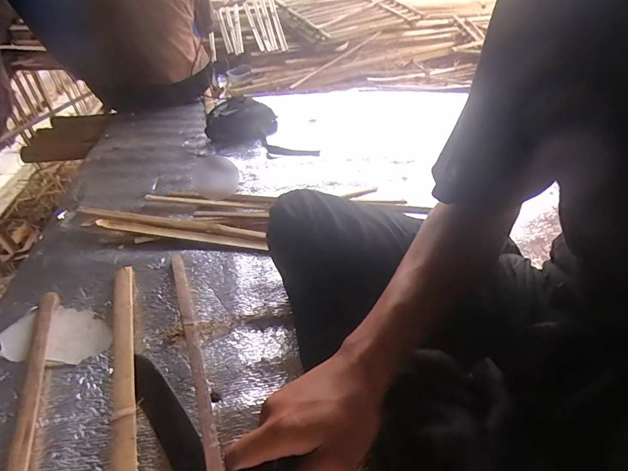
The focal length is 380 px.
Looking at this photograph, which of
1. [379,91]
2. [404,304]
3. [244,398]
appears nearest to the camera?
[404,304]

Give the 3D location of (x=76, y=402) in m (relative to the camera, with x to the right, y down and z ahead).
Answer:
(-0.299, 0.210, 0.478)

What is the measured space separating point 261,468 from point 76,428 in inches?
11.70

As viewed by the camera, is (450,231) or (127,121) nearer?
(450,231)

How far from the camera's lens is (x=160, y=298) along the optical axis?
623mm

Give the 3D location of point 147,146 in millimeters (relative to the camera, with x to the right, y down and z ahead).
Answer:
(-474, -254, 1079)

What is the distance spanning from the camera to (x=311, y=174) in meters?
0.953

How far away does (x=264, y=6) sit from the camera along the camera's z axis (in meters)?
2.149

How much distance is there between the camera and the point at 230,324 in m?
0.585

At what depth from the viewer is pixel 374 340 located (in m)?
0.328

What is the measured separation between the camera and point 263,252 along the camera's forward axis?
0.706 m

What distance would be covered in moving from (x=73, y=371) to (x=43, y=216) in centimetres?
150.8

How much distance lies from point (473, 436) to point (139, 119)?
4.191 feet

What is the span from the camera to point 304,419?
11.17 inches

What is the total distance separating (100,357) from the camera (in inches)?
21.03

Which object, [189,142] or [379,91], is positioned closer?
[189,142]

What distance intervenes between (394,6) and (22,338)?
207.5 cm

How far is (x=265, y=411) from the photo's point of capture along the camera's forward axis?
0.986 ft

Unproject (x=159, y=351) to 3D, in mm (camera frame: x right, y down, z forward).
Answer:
(-223, 167, 545)

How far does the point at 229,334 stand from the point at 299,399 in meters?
0.295

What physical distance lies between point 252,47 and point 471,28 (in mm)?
1056

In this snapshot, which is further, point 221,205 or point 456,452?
point 221,205

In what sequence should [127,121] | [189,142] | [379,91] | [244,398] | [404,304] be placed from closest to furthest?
[404,304], [244,398], [189,142], [127,121], [379,91]
